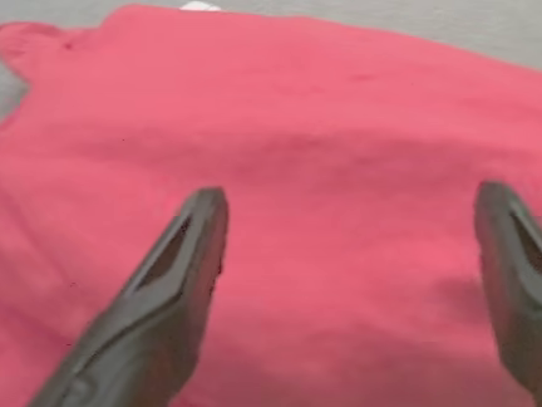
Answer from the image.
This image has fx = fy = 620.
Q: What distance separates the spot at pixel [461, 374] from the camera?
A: 11 centimeters.
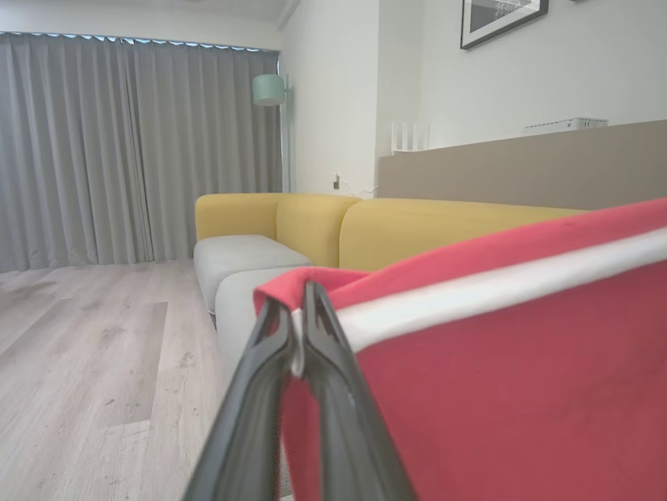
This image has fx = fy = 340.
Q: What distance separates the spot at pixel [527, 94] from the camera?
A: 140 centimeters.
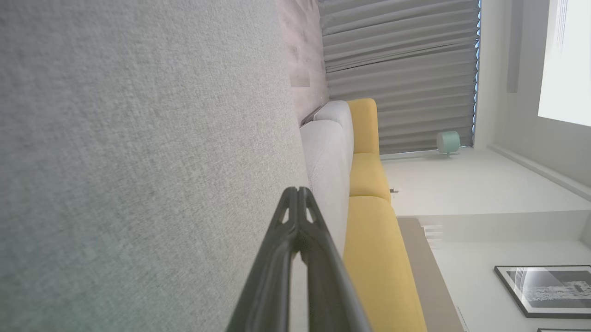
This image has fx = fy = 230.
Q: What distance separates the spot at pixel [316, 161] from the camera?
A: 75 centimeters.
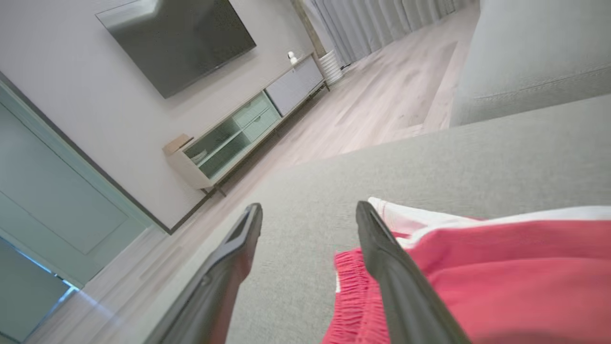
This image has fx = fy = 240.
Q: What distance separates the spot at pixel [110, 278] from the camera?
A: 206 centimeters.
